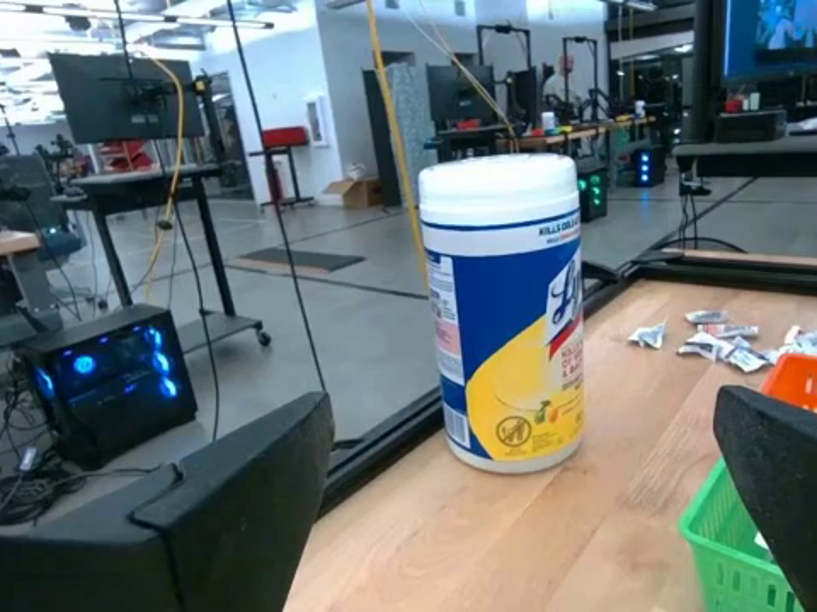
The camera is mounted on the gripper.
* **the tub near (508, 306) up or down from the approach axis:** down
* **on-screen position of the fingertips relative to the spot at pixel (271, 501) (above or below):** above
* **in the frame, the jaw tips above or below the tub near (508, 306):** below
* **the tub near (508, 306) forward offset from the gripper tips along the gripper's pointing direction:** 21.4 cm
